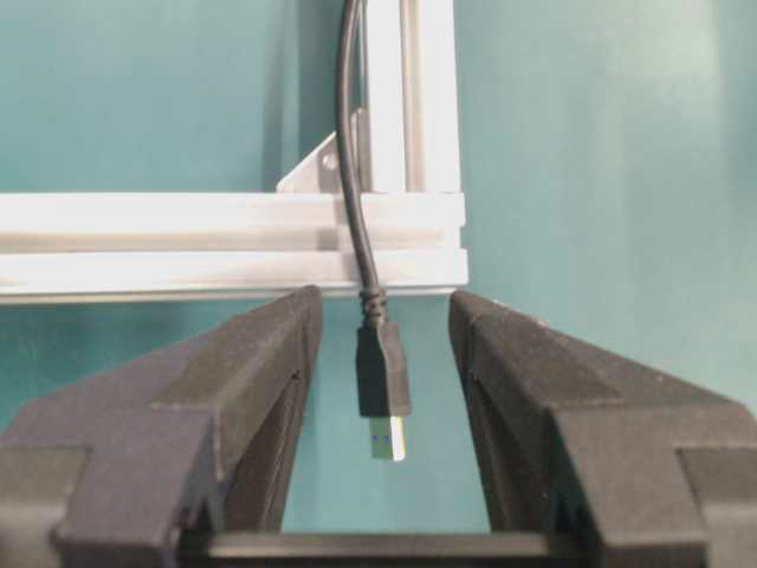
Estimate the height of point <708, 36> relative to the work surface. It's 0.0 cm up.
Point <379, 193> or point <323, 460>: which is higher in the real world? It's point <379, 193>.
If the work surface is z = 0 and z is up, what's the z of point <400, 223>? Its height is 2.5 cm.
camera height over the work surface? The camera is at 25.8 cm.
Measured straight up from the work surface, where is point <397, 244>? Its height is 2.1 cm.
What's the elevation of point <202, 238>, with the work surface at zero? Its height is 2.4 cm.
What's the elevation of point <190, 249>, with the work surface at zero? Its height is 2.2 cm.
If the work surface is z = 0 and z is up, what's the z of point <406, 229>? Its height is 2.4 cm.
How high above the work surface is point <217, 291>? It's 2.3 cm up.
